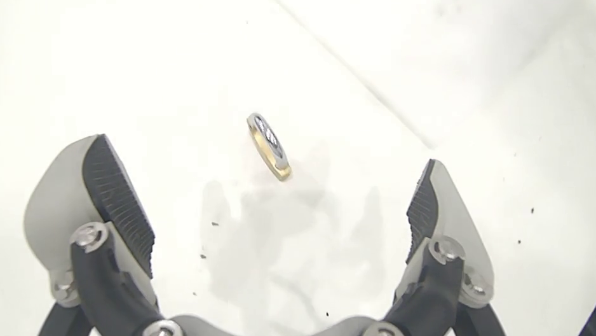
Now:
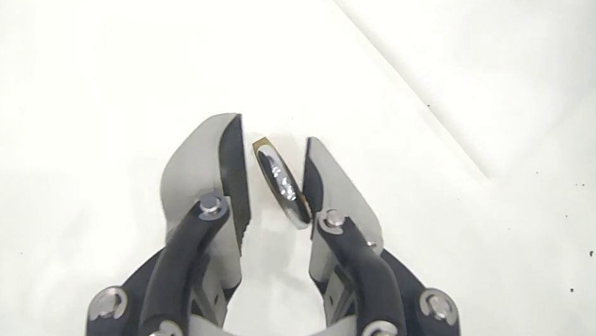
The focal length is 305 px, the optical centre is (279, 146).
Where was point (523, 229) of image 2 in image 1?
[466, 189]
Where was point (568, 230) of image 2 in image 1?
[507, 190]
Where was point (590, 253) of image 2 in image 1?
[531, 210]
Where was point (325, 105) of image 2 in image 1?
[300, 99]
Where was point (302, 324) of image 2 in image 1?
[289, 268]
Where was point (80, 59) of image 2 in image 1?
[124, 74]
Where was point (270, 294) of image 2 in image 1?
[263, 243]
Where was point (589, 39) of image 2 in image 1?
[504, 42]
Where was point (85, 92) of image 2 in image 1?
[127, 96]
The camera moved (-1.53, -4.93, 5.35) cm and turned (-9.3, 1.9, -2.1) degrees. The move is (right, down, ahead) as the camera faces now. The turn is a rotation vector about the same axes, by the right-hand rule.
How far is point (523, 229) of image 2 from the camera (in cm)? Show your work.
Same point in image 1: (466, 189)
Lens distortion: too large to triangulate
Depth ~ 17.5 cm
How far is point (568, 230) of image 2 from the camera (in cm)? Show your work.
Same point in image 1: (507, 190)
Lens distortion: too large to triangulate
Depth ~ 17.7 cm
